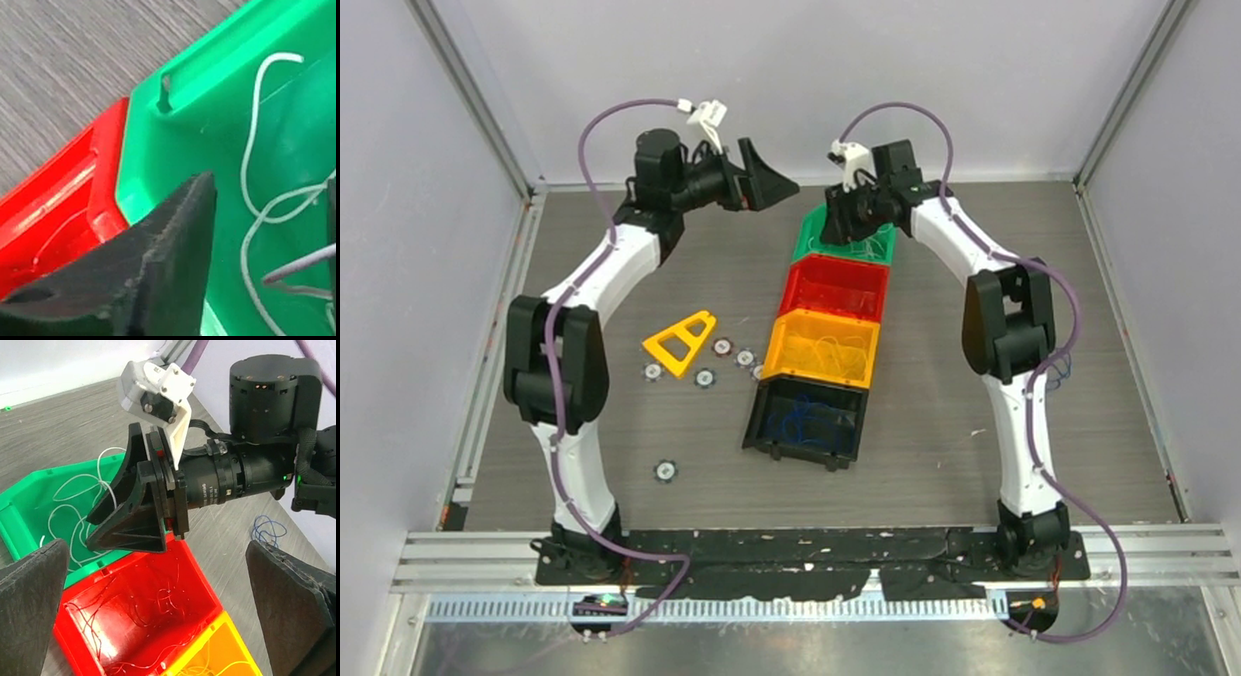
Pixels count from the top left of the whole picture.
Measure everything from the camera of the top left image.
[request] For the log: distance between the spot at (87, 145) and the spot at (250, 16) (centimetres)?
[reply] My estimate is 7.5 centimetres.
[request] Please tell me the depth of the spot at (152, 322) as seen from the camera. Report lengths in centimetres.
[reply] It's roughly 8.4 centimetres from the lens.
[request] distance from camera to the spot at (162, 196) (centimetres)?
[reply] The depth is 16.6 centimetres.
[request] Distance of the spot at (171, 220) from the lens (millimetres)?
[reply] 113 millimetres.
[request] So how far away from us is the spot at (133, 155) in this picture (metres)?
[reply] The camera is 0.176 metres from the spot at (133, 155).
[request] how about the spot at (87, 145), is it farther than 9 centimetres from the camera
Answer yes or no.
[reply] yes
